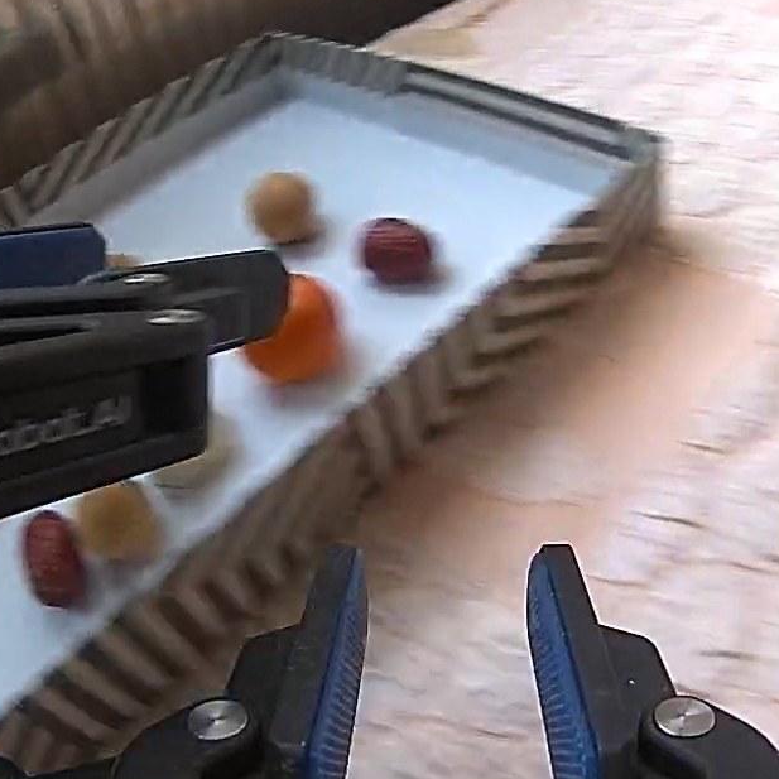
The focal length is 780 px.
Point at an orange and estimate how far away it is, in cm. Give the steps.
Pixel: (303, 346)
Edge pixels: (273, 380), (331, 292)
Span in pixels = √((331 − 273)² + (380 − 292)²) = 105 px
Real span ≈ 3.1 cm
Depth = focal length × real span ÷ span in pixels = 780 × 3.1 ÷ 105 = 23.0 cm
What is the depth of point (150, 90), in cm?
45.4
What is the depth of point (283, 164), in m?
0.333
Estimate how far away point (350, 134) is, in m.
0.342
